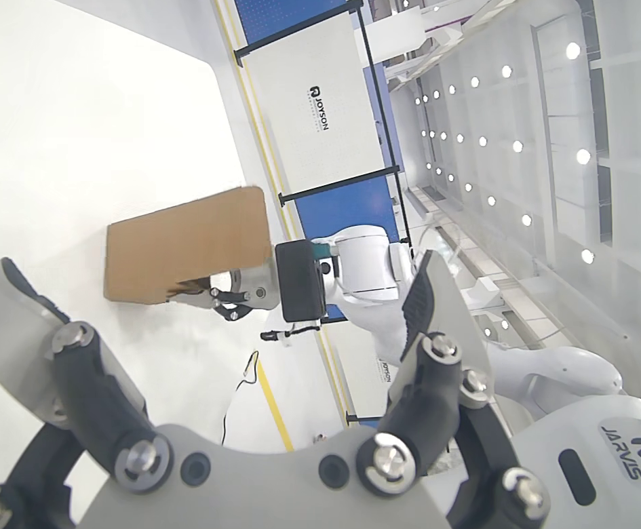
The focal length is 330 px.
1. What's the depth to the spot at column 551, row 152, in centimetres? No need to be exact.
around 519cm
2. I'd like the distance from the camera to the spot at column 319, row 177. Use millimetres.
around 3059mm
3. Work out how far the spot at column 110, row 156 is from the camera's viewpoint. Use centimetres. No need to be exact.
around 33cm
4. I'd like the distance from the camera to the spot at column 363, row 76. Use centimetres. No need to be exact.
around 263cm
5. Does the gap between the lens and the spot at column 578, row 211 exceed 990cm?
no
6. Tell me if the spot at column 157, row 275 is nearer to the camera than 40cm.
yes
